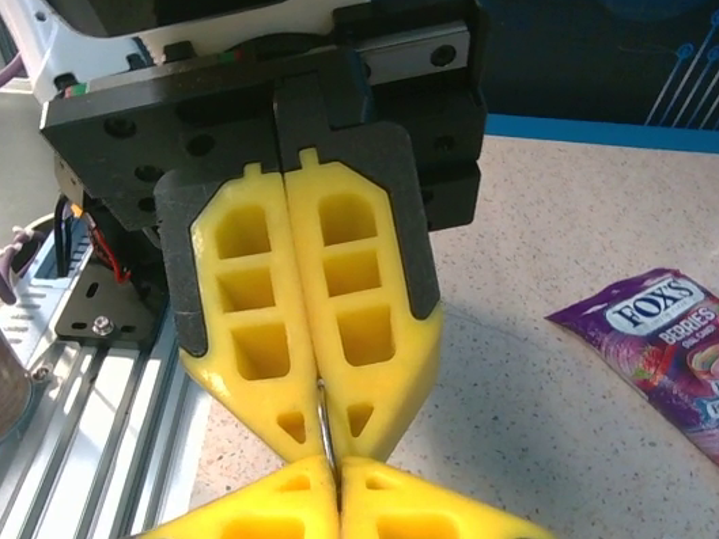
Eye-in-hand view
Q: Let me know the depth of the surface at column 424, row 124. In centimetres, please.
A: The depth is 13.7 cm.
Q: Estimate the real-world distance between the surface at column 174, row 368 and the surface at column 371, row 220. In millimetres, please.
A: About 300 mm.
